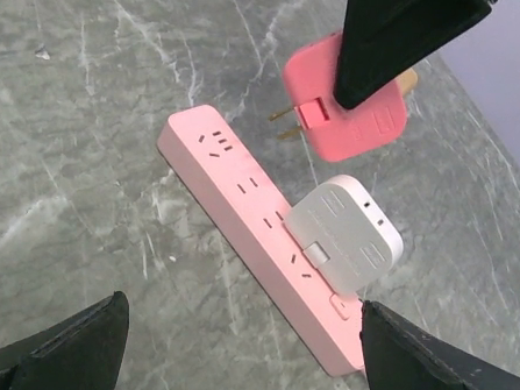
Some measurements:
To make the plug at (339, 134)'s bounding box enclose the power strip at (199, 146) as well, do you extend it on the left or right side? left
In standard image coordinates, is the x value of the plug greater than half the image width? yes
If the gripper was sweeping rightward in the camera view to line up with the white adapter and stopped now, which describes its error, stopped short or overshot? stopped short
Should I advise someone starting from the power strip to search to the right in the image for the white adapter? yes
